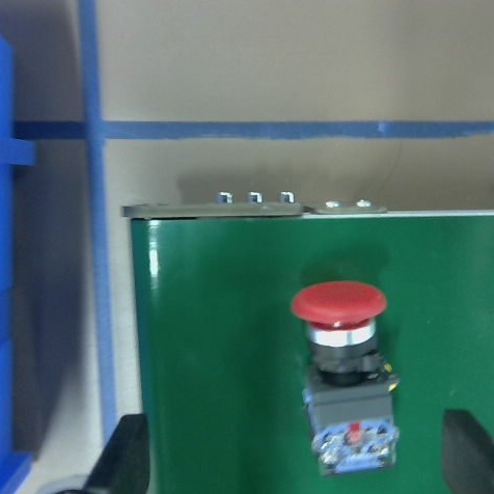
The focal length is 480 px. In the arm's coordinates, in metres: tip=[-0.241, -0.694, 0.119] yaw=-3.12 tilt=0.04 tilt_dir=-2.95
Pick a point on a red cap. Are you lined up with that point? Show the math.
Red cap: at (341, 301)
Spot straight below the gripper: (276, 359)
Offset right in the picture: about 0.028 m
Offset up in the picture: about 0.029 m
Picture right, in the arm's axes = (cos(yaw), sin(yaw)) = (cos(-3.12), sin(-3.12)) = (-1.000, -0.022)
Picture up, in the arm's axes = (-sin(yaw), cos(yaw)) = (0.022, -1.000)
Move = offset right * picture right + offset up * picture up = 0.028 * (-1.000, -0.022) + 0.029 * (0.022, -1.000) = (-0.027, -0.030) m
Target = tip + move = (-0.241, -0.694) + (-0.027, -0.030) = (-0.268, -0.724) m
Distance to move = sqrt((-0.027)^2 + (-0.030)^2) = 0.040 m
Lined up (within 0.02 m)? 0.040 >= 0.02, so no
